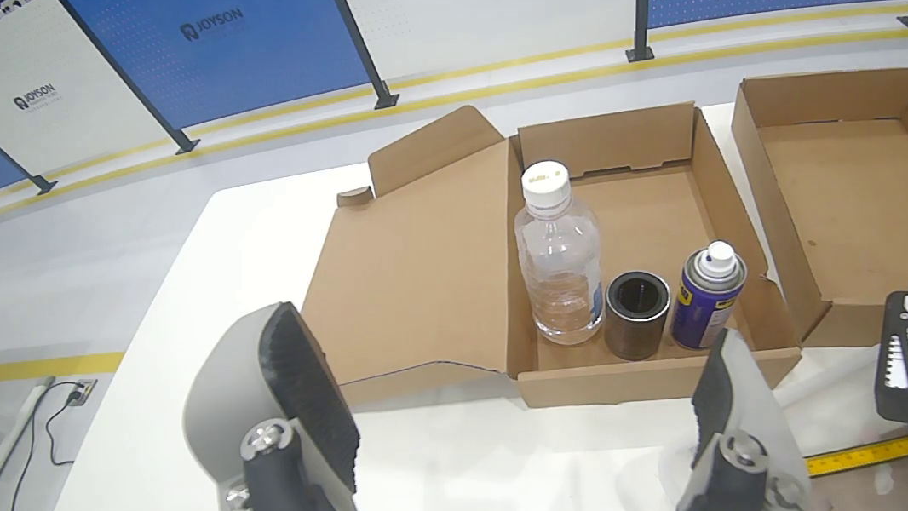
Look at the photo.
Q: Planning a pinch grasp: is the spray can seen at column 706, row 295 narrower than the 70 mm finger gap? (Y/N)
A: Y.
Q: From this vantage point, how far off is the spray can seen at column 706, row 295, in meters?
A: Looks like 0.295 m.
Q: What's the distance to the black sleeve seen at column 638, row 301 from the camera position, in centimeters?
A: About 34.0 cm.
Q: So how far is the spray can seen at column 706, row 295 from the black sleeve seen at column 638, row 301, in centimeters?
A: ~5.8 cm
